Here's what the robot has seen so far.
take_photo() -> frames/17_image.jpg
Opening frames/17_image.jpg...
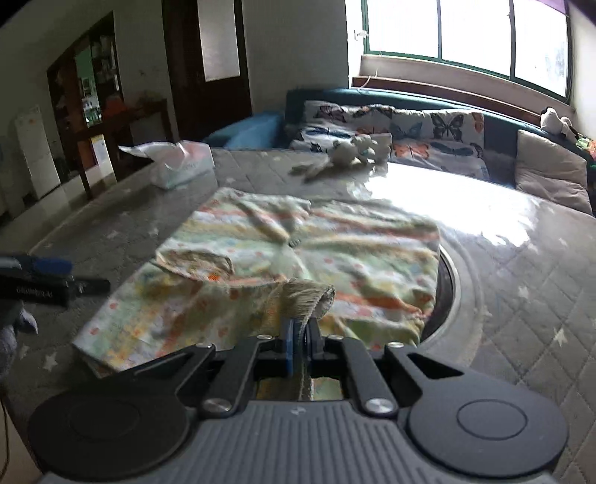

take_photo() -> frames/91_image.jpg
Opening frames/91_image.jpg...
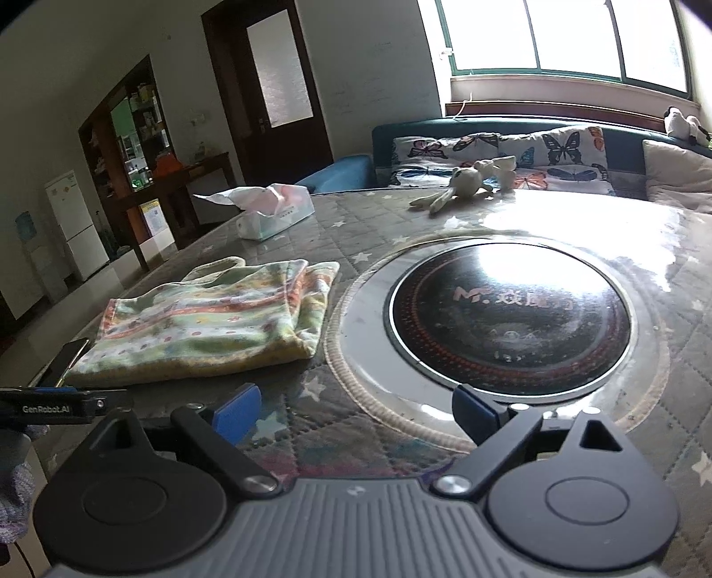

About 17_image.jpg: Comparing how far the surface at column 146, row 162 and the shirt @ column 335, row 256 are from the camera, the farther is the surface at column 146, row 162.
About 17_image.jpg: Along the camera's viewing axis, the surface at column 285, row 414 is 5.3 centimetres out.
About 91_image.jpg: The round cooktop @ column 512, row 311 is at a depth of 26.0 centimetres.
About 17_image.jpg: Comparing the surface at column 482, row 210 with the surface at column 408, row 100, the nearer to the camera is the surface at column 482, row 210.
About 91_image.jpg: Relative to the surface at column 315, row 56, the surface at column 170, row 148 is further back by 100.2 centimetres.
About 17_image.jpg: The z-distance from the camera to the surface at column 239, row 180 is 49.2 centimetres.
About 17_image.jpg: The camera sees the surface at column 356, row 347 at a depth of 8.7 centimetres.
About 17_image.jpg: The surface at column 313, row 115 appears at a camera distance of 161.6 centimetres.
